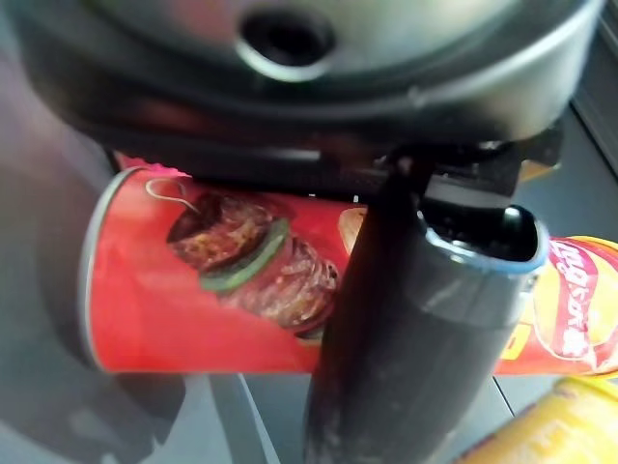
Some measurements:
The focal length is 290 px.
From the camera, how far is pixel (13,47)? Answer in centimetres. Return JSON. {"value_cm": 10.1}
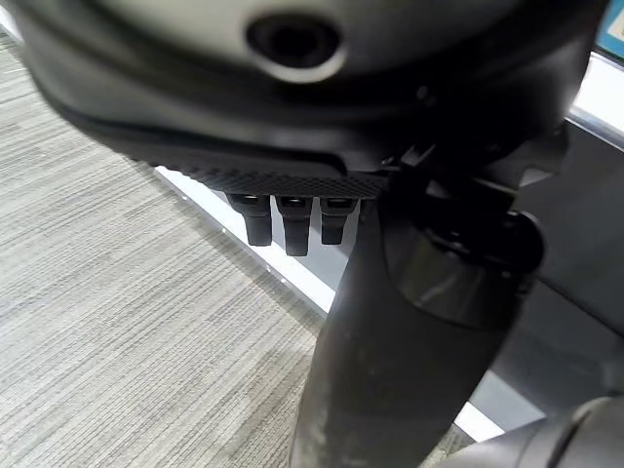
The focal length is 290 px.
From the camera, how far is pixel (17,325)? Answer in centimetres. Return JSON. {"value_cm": 45.2}
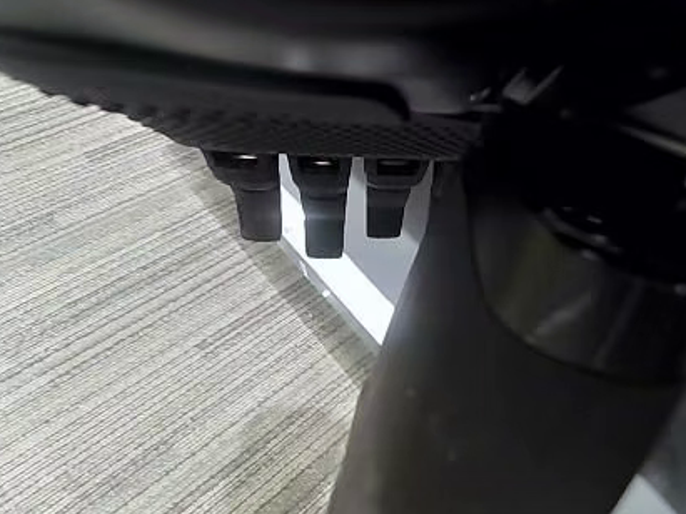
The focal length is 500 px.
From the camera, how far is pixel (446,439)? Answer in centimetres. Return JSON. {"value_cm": 6.7}
